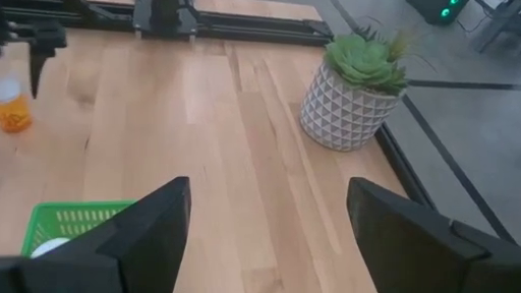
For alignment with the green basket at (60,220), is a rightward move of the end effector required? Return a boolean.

False

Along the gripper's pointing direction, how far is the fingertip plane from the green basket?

Roughly 20.1 cm

